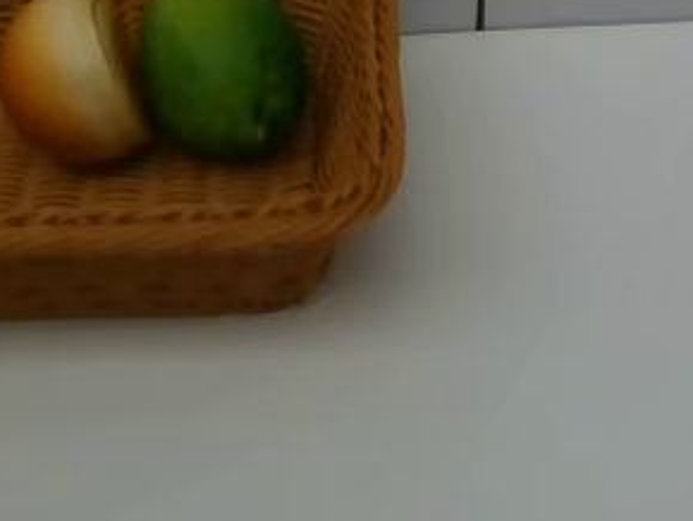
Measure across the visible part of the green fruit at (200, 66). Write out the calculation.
Physical span ≈ 6.1 cm
Edges: (142, 66), (304, 66)
Apparent span = 304 - 142 = 162 px
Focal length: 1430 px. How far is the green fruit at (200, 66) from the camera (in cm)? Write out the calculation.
Depth = focal length × physical span / apparent span = 1430 × 6.1 / 162 = 53.8 cm
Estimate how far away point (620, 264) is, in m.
0.517
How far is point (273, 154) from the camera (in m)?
0.553
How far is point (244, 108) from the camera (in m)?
0.525
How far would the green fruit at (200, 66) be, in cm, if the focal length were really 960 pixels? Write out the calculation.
Depth = focal length × physical span / apparent span = 960 × 6.1 / 162 = 36.1 cm
